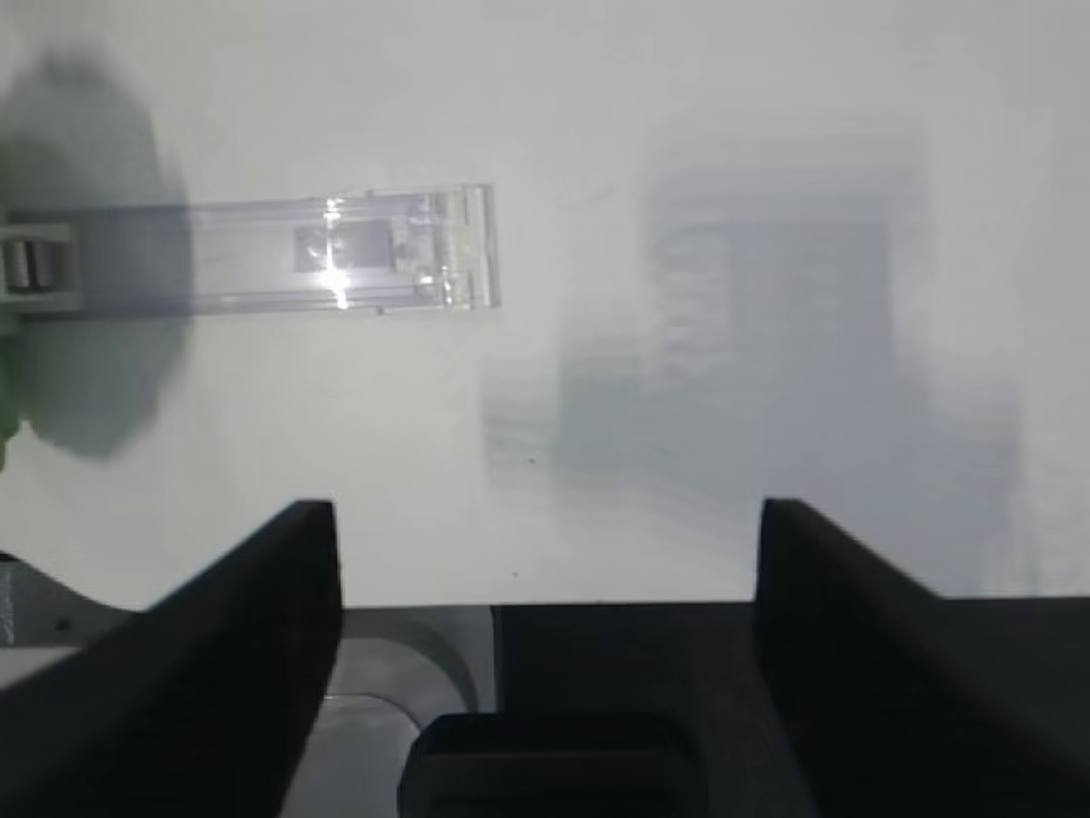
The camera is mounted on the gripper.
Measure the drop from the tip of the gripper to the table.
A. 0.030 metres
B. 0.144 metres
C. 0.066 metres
B.
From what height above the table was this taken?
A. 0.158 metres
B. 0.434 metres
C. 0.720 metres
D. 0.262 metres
D.
